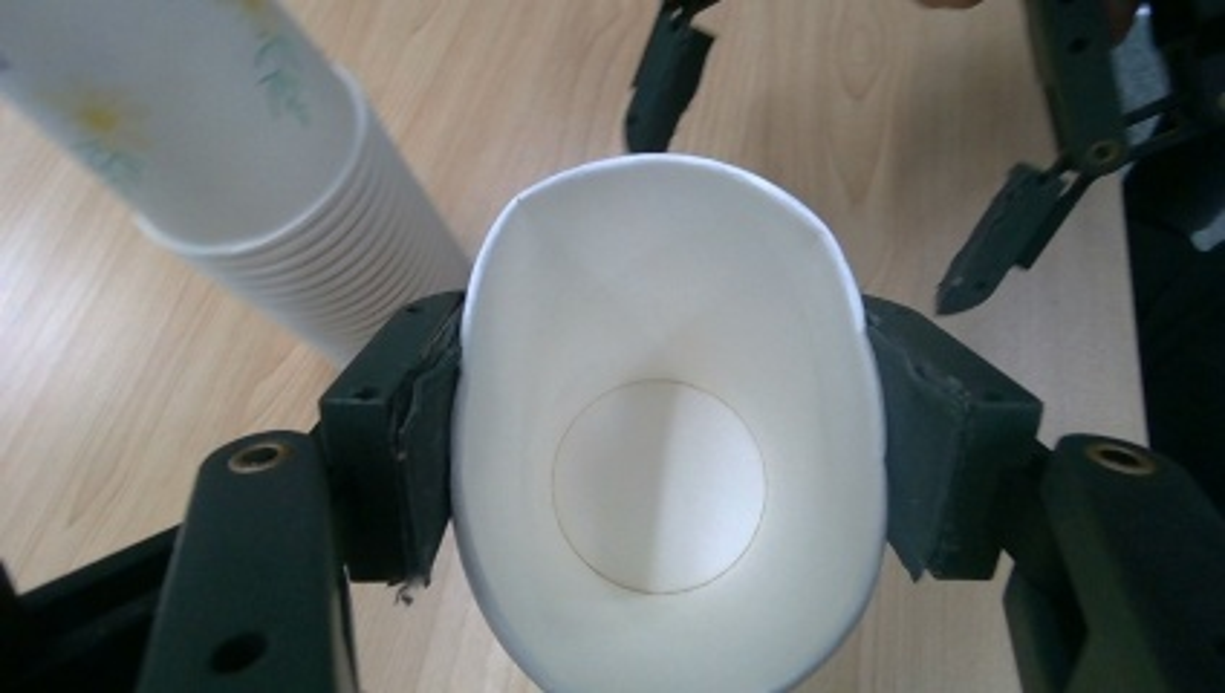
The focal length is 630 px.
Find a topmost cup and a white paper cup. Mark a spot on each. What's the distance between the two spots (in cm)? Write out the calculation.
Topmost cup: pixel (189, 93), depth ≈ 13.4 cm
White paper cup: pixel (668, 477), depth ≈ 13.9 cm
Difference in the image plane ≈ 13.3 cm
Depth difference = 13.9 − 13.4 = 0.5 cm
Distance = √(difference in the image plane² + depth difference²) = √(13.3² + 0.5²) = 13.3 cm
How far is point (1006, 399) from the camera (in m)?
0.070
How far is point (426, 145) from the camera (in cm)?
30.1
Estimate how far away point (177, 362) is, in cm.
27.0
